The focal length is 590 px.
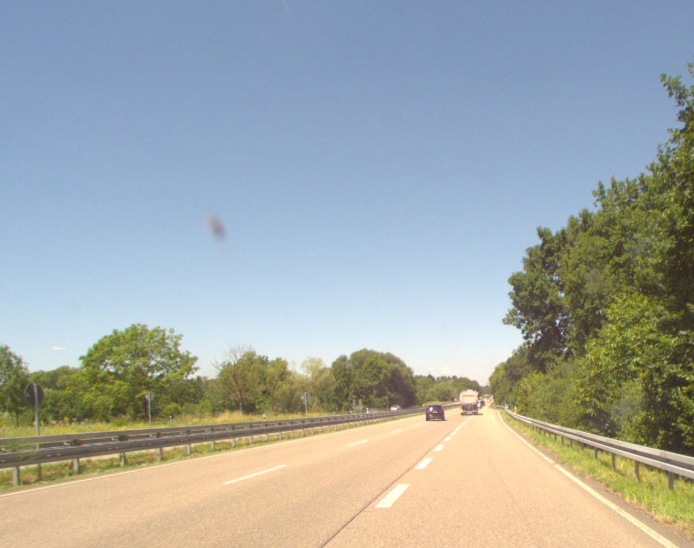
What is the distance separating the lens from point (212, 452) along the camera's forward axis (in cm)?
2239

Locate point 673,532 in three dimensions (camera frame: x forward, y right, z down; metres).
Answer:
(5.96, 3.84, 2.94)

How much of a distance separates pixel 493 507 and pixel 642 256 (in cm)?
802

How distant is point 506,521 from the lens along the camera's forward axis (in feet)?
23.2

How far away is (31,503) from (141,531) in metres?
4.33

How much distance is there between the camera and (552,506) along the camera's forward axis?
8018mm

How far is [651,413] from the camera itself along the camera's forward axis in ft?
44.5

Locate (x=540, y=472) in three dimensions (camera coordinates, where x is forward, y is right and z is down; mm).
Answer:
(12307, 4400, 4370)

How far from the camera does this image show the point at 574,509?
7702 mm

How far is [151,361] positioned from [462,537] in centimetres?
5560

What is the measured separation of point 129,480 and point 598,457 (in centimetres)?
1202

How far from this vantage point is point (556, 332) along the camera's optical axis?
37924 millimetres

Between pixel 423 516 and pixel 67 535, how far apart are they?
4572mm

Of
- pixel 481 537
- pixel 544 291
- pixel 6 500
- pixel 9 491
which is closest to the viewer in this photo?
pixel 481 537

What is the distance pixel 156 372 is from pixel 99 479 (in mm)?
46808

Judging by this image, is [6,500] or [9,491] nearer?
[6,500]

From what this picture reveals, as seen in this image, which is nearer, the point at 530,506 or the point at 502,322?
the point at 530,506

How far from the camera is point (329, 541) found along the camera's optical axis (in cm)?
642

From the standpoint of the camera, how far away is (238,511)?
29.0 feet

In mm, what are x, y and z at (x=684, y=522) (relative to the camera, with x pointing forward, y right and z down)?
(6057, 4045, 2871)

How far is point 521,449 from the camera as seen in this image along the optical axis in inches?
755

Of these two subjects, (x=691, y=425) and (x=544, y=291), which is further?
(x=544, y=291)

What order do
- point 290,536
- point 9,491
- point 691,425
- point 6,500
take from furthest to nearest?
point 9,491
point 6,500
point 691,425
point 290,536
